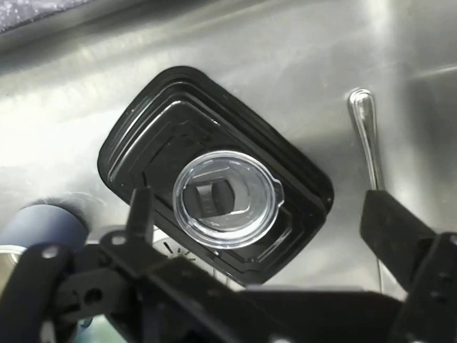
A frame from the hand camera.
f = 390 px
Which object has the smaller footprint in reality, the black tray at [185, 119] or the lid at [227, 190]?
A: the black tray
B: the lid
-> B
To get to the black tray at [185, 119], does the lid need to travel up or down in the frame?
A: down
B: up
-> B
